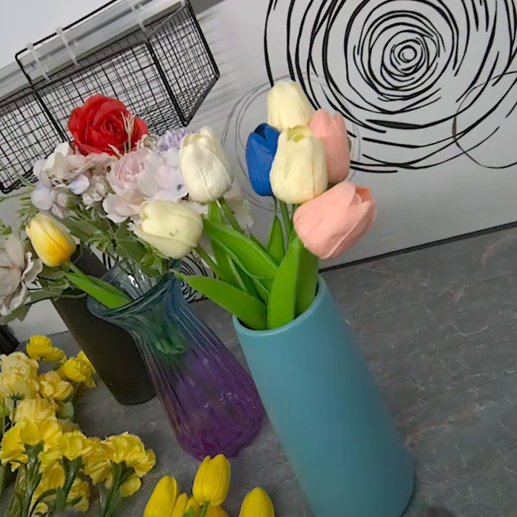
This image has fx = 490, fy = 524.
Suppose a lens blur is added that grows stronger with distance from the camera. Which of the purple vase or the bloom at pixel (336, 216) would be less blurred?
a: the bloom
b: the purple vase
a
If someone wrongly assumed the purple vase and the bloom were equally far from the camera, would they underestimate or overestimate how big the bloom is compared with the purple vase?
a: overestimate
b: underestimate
a
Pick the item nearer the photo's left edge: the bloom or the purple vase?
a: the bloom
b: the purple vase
b
